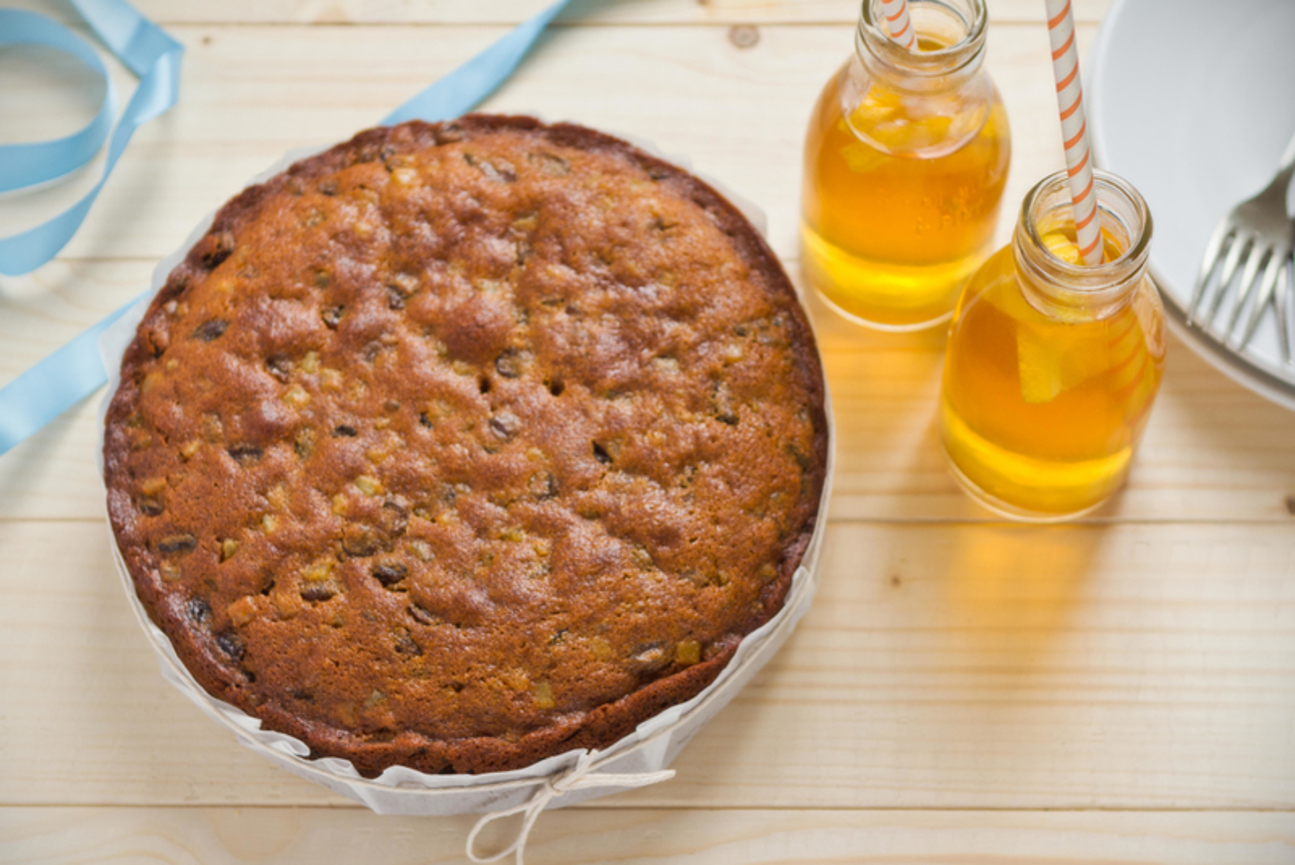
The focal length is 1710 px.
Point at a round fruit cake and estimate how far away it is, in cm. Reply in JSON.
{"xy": [468, 446], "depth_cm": 54.3}
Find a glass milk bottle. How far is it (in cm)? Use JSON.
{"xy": [1056, 360], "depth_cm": 51.7}
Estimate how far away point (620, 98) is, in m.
0.661
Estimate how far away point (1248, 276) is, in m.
0.590
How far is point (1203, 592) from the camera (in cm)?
58.3
